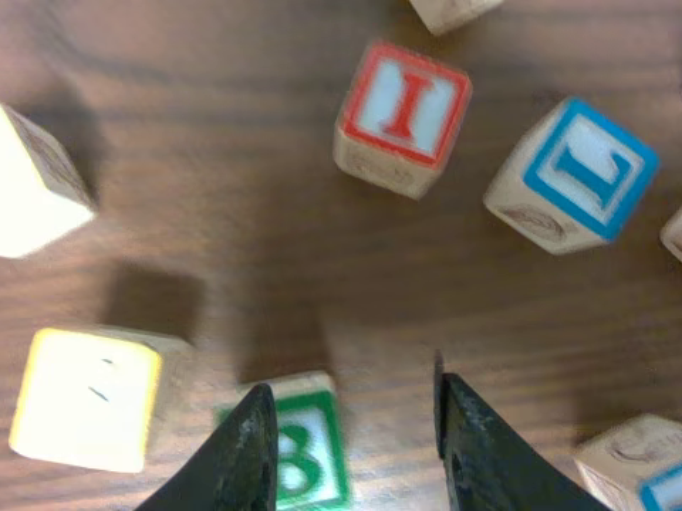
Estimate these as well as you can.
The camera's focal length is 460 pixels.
estimated depth of pixel (344,206) - 15 cm
camera range to pixel (324,144) - 15 cm
pixel (344,206) to pixel (361,356) dist - 5 cm
pixel (361,356) z distance from camera - 15 cm
pixel (239,193) observed depth - 15 cm
point-to-point distance pixel (515,312)–pixel (239,193) - 10 cm
depth of pixel (570,474) - 14 cm
pixel (515,312) depth estimate - 15 cm
